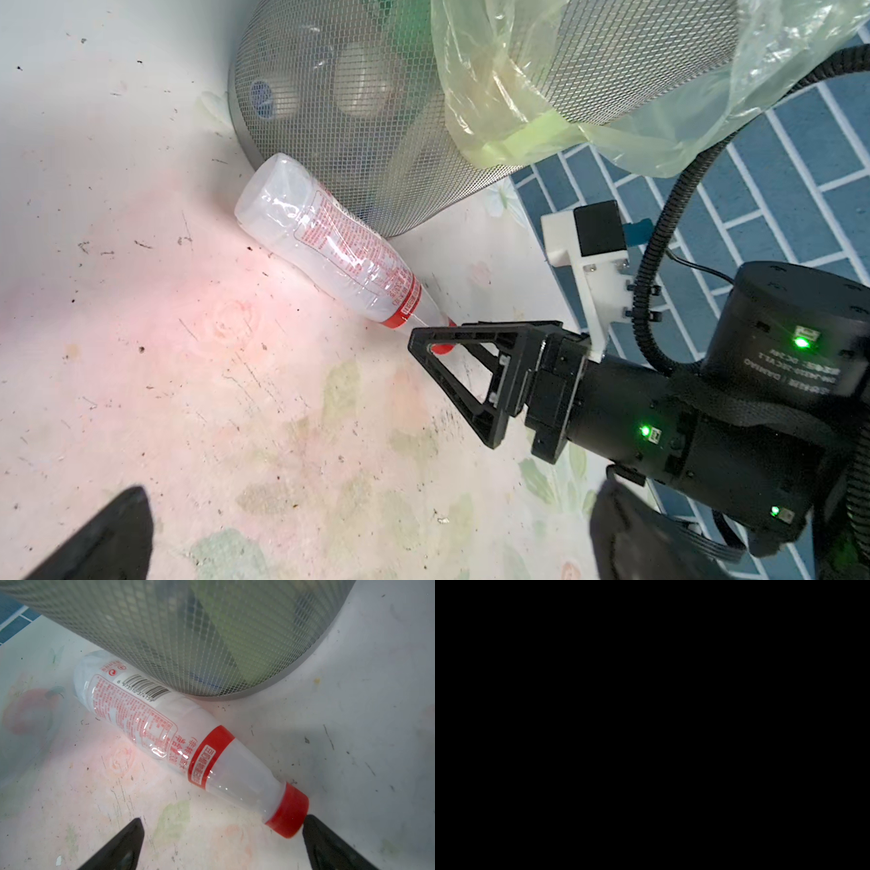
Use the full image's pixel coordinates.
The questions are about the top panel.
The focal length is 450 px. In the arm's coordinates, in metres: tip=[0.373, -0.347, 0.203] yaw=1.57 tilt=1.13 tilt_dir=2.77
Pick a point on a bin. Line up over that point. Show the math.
Bin: at (355, 13)
Where the gripper would land: (123, 522)
Error right in the picture ≈ 0.026 m
Error up in the picture ≈ 0.228 m
Picture right, in the arm's axes = (cos(yaw), sin(yaw)) = (cos(1.57), sin(1.57)) = (0.001, 1.000)
Picture up, in the arm's axes = (-sin(yaw), cos(yaw)) = (-1.000, 0.001)
Move = error right × picture right + error up × picture up = 0.026 × (0.001, 1.000) + 0.228 × (-1.000, 0.001) = (-0.228, 0.026) m
New position = tip + move = (0.373, -0.347) + (-0.228, 0.026) = (0.145, -0.321) m
Distance to move = √((-0.228)² + 0.026²) = 0.229 m
Lined up already (within 0.02 m)? 0.229 ≥ 0.02, so no
